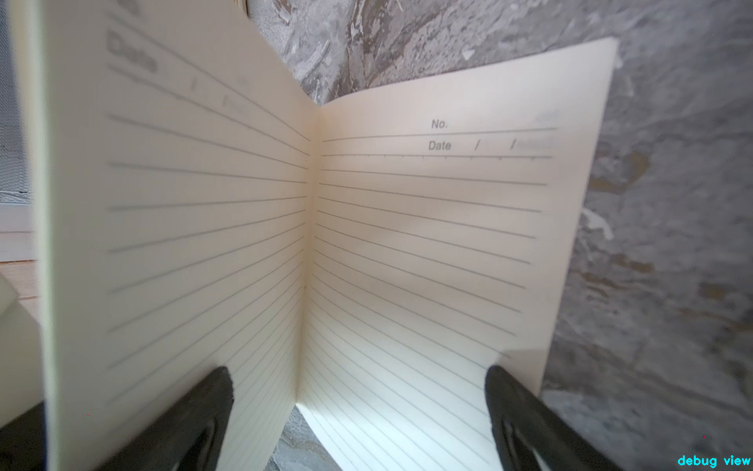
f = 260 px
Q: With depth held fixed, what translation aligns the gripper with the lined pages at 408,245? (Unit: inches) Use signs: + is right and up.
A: [0.8, 1.1]
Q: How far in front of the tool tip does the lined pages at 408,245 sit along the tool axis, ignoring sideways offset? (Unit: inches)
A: 1.8
